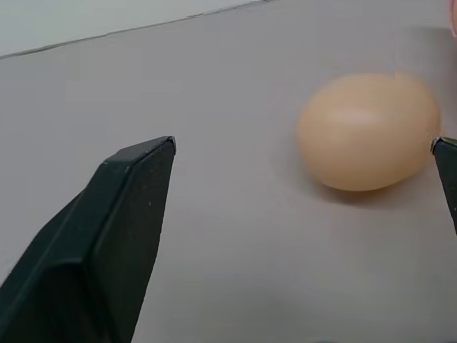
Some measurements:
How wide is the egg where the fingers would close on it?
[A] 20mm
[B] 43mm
B
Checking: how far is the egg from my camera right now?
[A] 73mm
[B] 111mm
B
